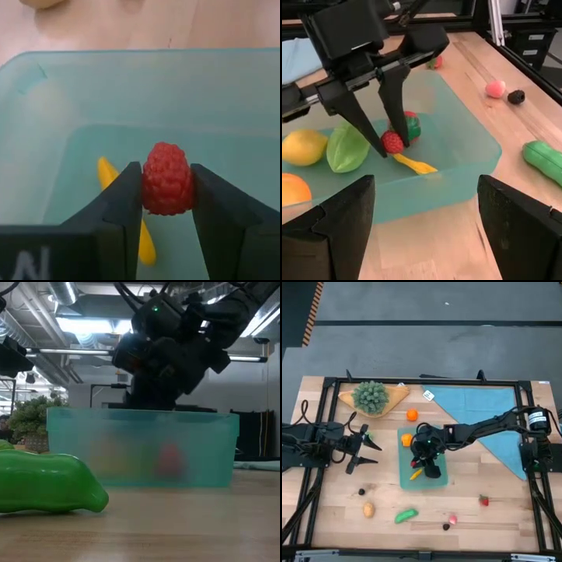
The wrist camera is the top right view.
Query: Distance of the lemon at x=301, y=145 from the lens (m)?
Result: Roughly 0.283 metres.
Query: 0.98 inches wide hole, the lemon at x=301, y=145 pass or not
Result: No.
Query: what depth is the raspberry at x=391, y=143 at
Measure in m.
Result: Roughly 0.250 metres.
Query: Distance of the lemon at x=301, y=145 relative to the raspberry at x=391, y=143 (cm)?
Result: Roughly 10.9 centimetres.
